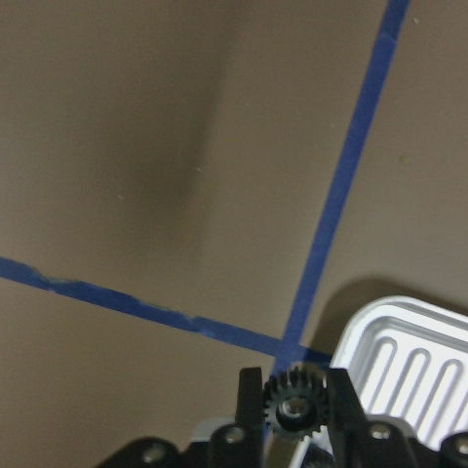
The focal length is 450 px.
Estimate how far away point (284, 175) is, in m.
0.225
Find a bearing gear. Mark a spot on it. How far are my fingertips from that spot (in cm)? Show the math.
Where the fingertips would meet: pixel (293, 397), depth ≈ 16.0 cm
Bearing gear: pixel (293, 395), depth ≈ 13.6 cm
Ahead = object depth - fingertip depth = 13.6 - 16.0 = -2.4 cm
Right of the fingertips ≈ -0.2 cm
Down from the fingertips ≈ -0.9 cm
Total distance = √(ahead² + right² + down²) = √((-2.4)² + (-0.2)² + (-0.9)²) = 2.6 cm
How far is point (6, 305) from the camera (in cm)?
22.8
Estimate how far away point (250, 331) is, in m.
0.239
